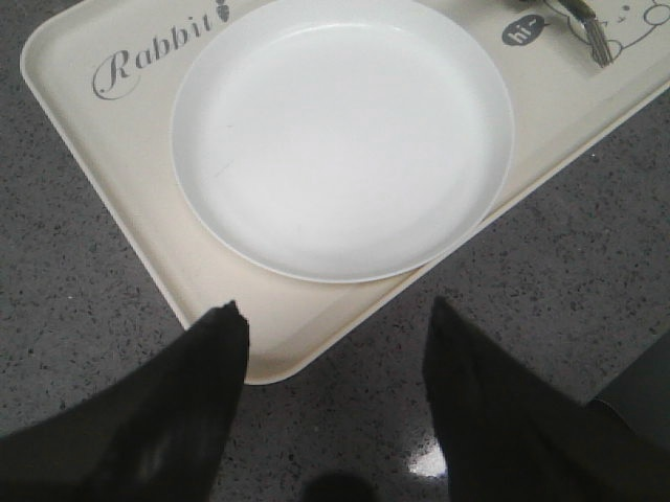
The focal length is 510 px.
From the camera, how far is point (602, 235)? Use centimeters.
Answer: Along the camera's viewing axis, point (602, 235) is 26.7 cm out.
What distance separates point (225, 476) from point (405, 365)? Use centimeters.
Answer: Taking depth into account, point (225, 476) and point (405, 365) are 9.5 cm apart.
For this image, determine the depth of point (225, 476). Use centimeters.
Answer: The z-distance from the camera to point (225, 476) is 23.1 cm.
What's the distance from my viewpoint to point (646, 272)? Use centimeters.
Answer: Point (646, 272) lies at roughly 25.9 cm from the camera.
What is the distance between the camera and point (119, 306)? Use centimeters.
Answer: The range from the camera to point (119, 306) is 26.2 cm.
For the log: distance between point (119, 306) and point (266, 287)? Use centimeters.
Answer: Point (266, 287) lies at a distance from point (119, 306) of about 7.5 cm.
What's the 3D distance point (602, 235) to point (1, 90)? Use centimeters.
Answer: The Euclidean distance from point (602, 235) to point (1, 90) measures 35.7 cm.
